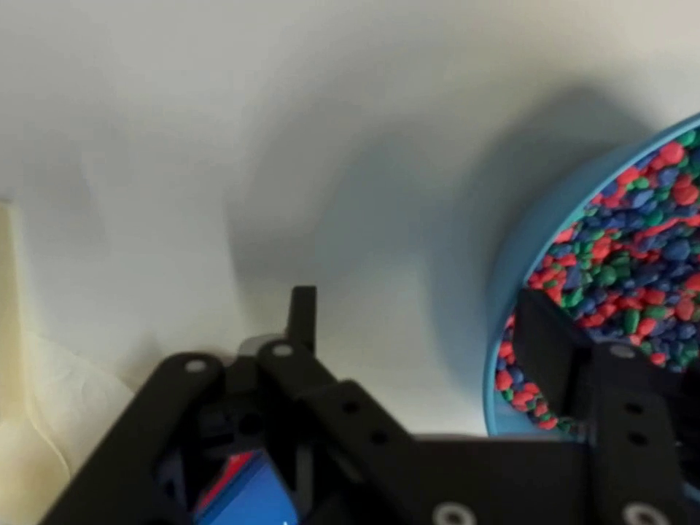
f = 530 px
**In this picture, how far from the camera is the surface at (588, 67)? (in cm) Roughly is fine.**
21 cm

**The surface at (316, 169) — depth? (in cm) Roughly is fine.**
21 cm

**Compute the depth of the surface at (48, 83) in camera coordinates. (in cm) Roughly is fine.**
18 cm

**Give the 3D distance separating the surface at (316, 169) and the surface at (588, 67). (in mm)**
112 mm

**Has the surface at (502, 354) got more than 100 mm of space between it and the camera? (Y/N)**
Y

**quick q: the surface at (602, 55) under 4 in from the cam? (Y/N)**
N

